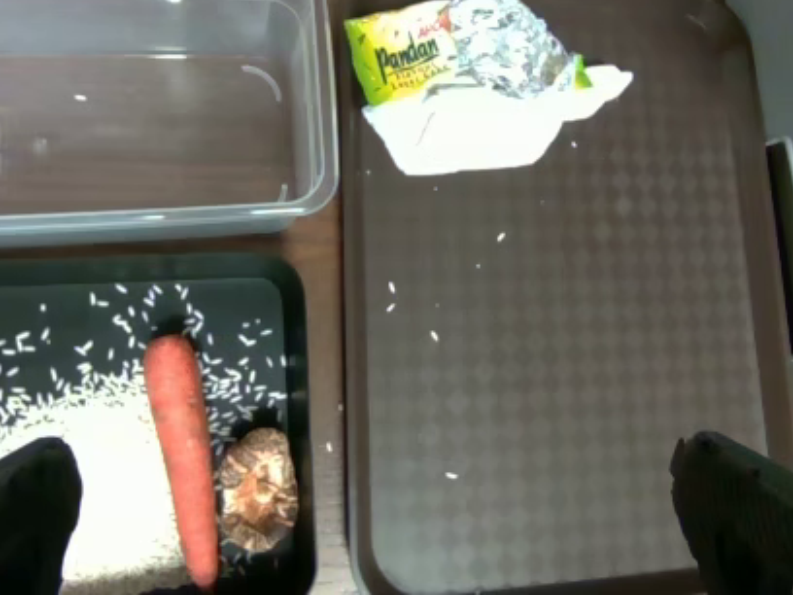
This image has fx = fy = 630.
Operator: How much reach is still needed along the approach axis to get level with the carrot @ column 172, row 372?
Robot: ~8 in
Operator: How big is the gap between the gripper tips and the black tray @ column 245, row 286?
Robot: ~11 in
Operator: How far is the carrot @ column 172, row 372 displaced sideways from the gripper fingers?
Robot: left 4 in
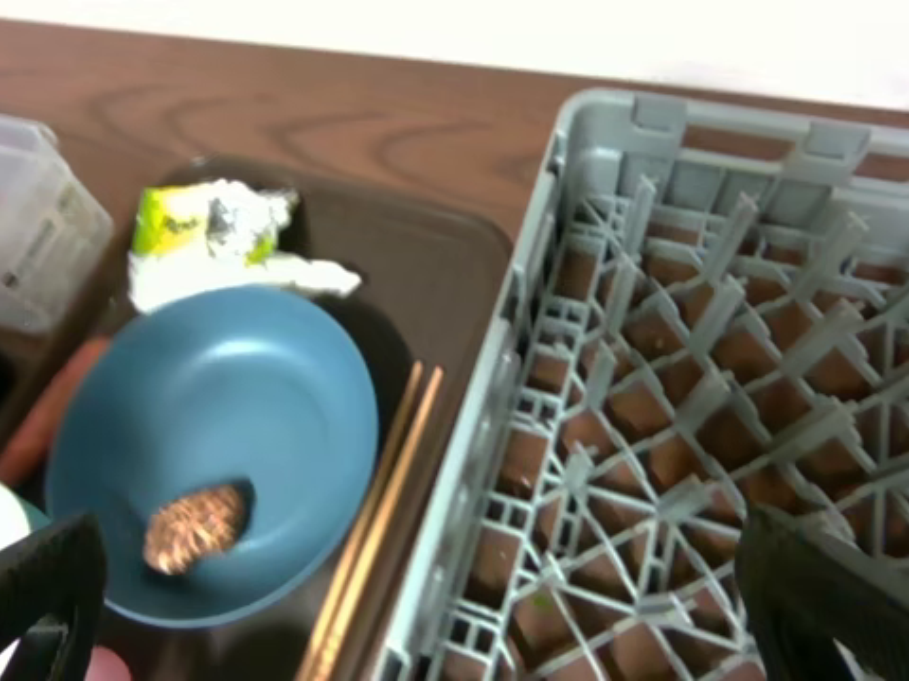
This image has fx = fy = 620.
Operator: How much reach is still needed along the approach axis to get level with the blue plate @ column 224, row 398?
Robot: ~11 in
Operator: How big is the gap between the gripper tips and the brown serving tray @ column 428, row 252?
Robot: ~14 in
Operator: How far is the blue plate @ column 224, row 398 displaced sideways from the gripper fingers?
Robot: left 5 in
